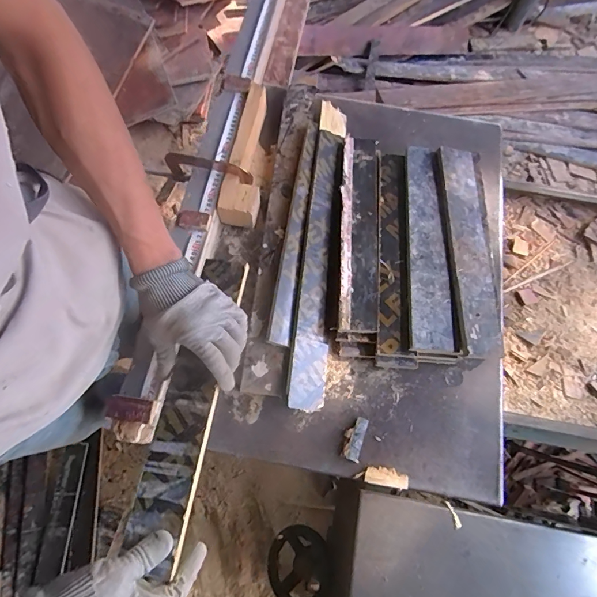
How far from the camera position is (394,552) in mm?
539

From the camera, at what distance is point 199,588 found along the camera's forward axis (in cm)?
112.6

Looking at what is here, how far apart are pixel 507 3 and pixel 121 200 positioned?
1868 mm

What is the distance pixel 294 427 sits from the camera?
58.8cm

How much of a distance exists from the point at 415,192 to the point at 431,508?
0.50 m

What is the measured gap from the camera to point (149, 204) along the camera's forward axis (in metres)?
0.44

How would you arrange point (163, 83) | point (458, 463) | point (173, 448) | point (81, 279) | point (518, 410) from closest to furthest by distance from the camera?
1. point (81, 279)
2. point (173, 448)
3. point (458, 463)
4. point (518, 410)
5. point (163, 83)

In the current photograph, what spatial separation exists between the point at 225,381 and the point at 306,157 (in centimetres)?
43.7

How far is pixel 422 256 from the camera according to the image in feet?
2.06

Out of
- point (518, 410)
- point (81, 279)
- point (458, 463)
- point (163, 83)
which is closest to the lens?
point (81, 279)

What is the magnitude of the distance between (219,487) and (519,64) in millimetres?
2045

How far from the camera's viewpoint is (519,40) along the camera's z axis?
1640 mm

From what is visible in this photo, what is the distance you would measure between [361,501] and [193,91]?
158.7cm

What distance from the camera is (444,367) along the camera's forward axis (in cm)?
62.0

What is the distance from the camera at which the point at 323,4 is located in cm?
163.4

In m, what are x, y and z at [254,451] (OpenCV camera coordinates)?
(-0.065, 0.226, 0.574)

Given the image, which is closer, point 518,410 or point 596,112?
point 518,410

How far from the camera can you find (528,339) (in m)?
0.71

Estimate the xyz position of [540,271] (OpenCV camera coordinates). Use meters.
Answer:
(0.477, -0.054, 0.763)

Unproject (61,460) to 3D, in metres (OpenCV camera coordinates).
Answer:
(-0.726, 0.498, 1.190)

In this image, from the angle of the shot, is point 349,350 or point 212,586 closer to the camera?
point 349,350

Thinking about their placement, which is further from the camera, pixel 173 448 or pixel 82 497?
pixel 82 497

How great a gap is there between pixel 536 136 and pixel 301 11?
45.89 inches
